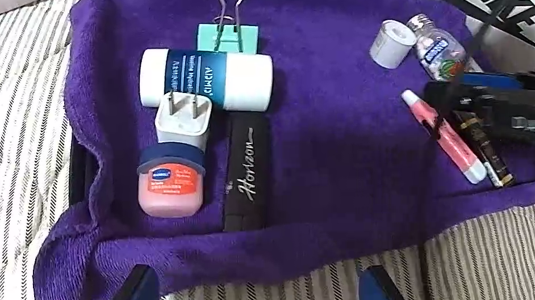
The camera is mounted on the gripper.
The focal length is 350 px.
> Viewed in portrait after an anticlockwise quarter-turn, does the small Vaseline tub at (171, 172) lie toward the bottom or top?
bottom
> Sliding the camera sideways to centre the white charger plug at (183, 115), which way should it move, left or right?
left
> To reach the purple towel at (356, 187) from the image centre, should the gripper move towards or away from the image's right edge?
towards
